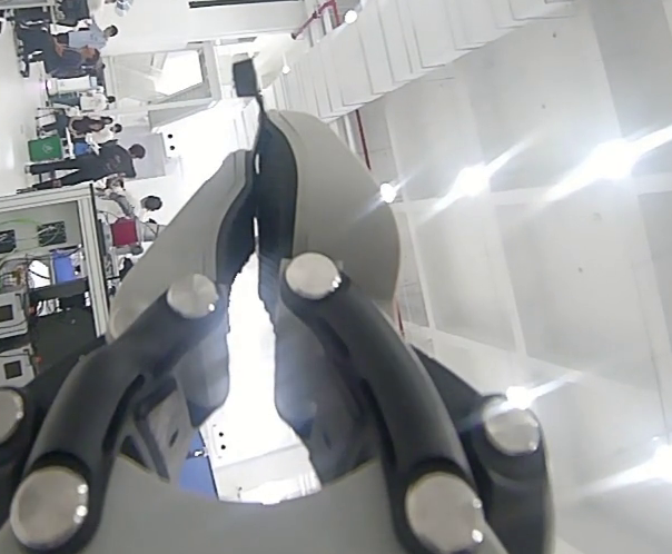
If you measured straight from the point at (549, 391) to the point at (662, 154) with a ruler, what would you get? (Unit: feet) A rough figure will do. Format: JSON
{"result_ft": 7}
Between the point at (141, 91) and the point at (71, 314), how far is it? (Unit: feet) A rough figure will do. Format: JSON
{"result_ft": 11}
Give me the difference in range between the point at (453, 246) and the point at (71, 314), the first being farther. (Unit: feet) A rough figure will do. Format: JSON
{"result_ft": 7}
what is distance of the point at (375, 132) to the camera
(Unit: feet) A rough figure will do. Format: JSON
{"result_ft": 19}
Which object lies further away from the lens, the point at (105, 200) or the point at (549, 391)? Format: JSON
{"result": "point at (549, 391)"}
For this image, is the camera closer to the point at (662, 154) or not, when compared with the point at (141, 91)? Format: JSON
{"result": true}
